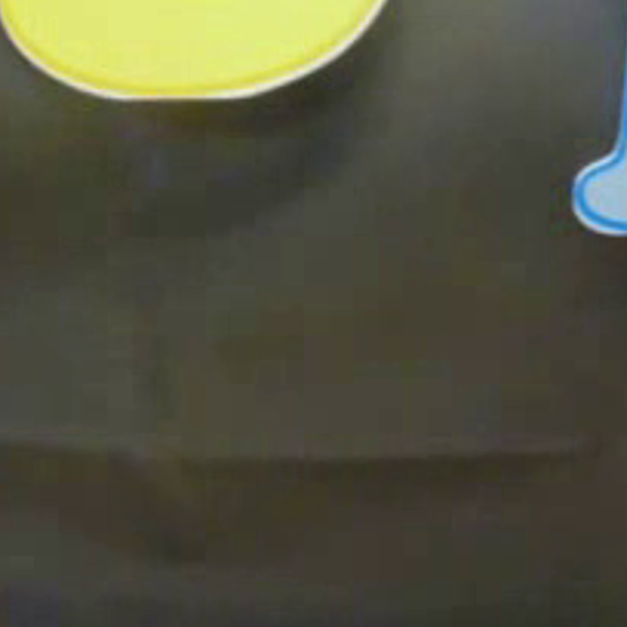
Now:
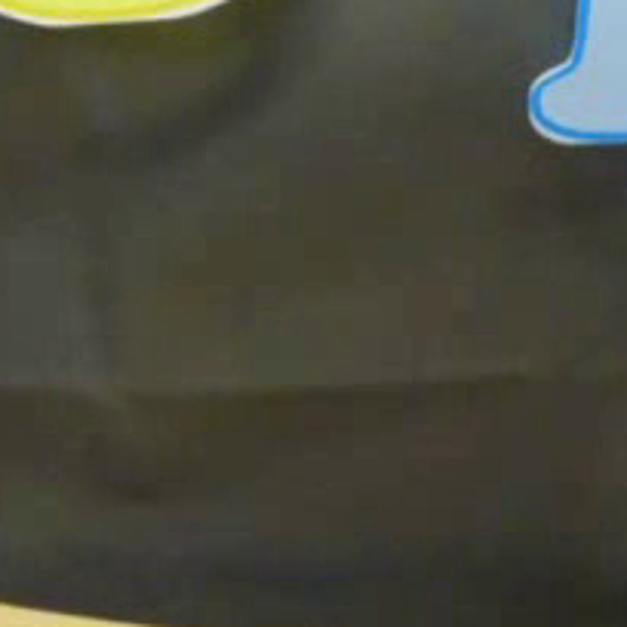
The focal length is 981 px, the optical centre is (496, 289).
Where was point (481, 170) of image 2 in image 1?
[524, 253]
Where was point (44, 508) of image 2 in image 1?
[84, 560]
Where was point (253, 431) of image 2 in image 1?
[294, 496]
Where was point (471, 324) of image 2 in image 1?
[510, 400]
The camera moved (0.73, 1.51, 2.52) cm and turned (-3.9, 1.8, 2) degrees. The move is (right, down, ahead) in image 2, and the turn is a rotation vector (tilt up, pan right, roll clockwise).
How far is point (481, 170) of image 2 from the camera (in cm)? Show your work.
Same point in image 1: (524, 253)
Lens distortion: too large to triangulate
Depth: about 63.7 cm
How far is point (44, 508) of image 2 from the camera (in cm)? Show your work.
Same point in image 1: (84, 560)
Lens distortion: too large to triangulate
Depth: about 68.9 cm
